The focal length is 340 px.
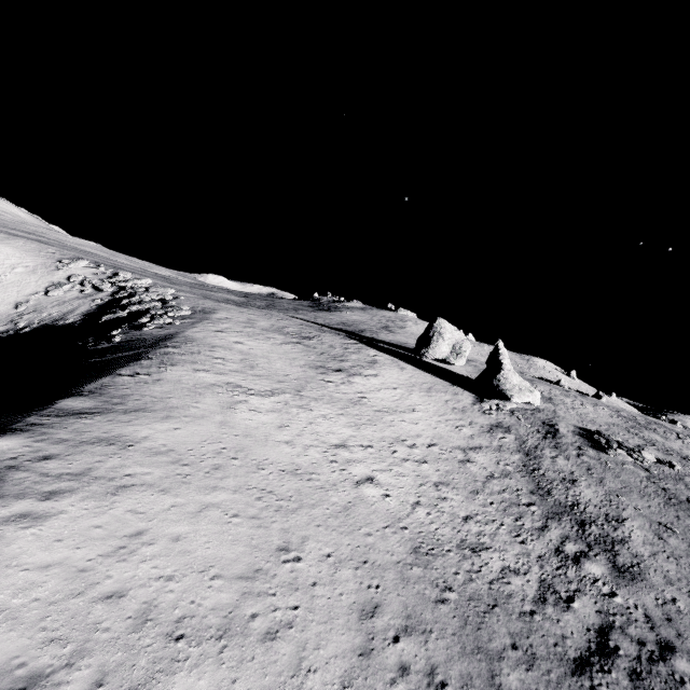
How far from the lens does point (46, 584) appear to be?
8.45 meters

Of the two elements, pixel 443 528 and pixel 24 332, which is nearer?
pixel 443 528

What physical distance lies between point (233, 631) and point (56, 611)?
4.18m

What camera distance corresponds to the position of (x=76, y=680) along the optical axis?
7.05 meters

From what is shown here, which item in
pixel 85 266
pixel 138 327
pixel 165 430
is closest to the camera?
pixel 165 430

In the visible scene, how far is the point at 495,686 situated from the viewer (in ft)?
34.5

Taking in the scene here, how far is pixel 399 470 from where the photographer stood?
69.9 ft

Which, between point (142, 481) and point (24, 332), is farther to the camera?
point (24, 332)

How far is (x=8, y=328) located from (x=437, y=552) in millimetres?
49710

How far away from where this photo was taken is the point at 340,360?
123 feet

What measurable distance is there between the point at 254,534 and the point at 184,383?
11747 millimetres

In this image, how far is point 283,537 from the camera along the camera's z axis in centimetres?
1325

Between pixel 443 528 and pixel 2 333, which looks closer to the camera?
pixel 443 528

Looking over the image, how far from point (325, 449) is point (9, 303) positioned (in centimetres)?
4825

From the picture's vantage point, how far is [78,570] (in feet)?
29.7

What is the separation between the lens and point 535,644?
41.1 feet

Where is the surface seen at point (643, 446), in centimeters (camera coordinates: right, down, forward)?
(2887, 987, 3341)

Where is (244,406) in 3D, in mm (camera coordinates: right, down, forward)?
(-6259, 3849, 21422)

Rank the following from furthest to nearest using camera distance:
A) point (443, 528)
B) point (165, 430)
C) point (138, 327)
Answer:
point (138, 327), point (443, 528), point (165, 430)

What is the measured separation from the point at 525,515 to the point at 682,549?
30.9ft

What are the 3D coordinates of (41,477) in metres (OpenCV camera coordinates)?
(-10.03, 4.37, 11.41)

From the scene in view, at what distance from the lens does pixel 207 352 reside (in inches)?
1081

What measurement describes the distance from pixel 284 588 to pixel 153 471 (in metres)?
6.72
